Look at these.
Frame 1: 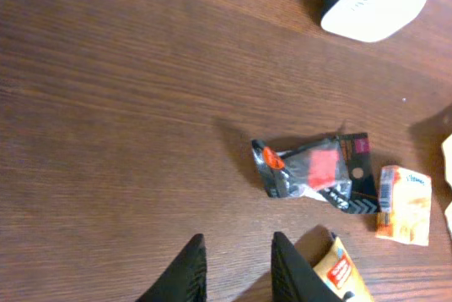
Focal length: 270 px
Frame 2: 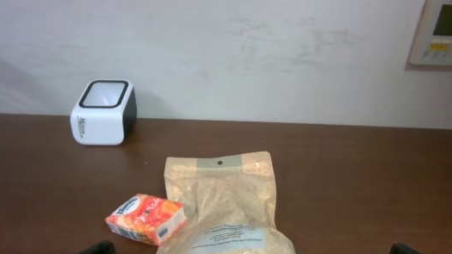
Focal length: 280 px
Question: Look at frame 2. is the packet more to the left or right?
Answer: left

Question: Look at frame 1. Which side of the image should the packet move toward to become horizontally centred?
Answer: left

